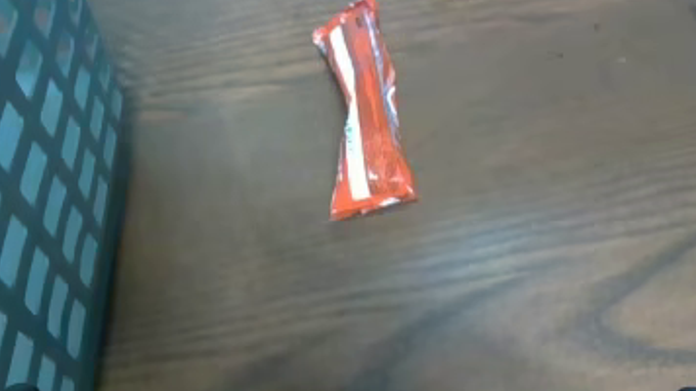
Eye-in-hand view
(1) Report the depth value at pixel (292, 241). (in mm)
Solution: 354 mm.
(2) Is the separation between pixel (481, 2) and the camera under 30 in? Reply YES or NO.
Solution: YES.
